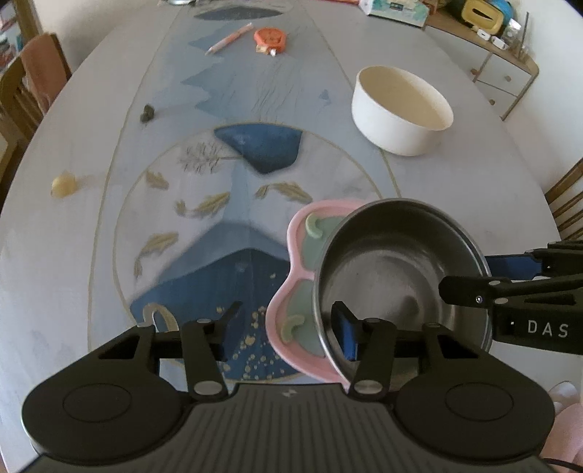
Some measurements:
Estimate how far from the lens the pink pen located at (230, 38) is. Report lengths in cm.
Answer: 34.5
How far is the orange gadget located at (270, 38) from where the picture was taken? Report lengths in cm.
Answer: 33.8
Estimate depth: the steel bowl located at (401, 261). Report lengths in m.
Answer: 0.175
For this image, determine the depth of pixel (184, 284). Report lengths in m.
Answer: 0.199
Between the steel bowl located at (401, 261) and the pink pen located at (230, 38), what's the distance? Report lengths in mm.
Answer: 422
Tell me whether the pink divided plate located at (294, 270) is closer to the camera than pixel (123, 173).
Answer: Yes
